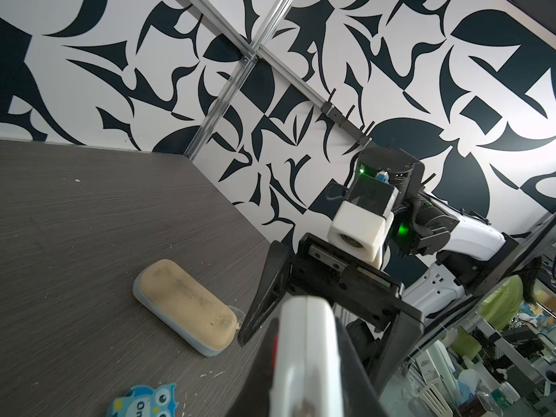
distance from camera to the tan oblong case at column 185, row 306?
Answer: 15.5 inches
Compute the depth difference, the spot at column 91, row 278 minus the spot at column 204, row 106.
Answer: -17.8 inches
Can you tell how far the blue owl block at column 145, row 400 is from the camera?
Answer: 12.0 inches
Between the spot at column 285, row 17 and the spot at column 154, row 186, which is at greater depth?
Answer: the spot at column 285, row 17
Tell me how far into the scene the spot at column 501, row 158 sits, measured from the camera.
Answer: 23.3 inches
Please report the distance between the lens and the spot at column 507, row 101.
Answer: 22.4 inches
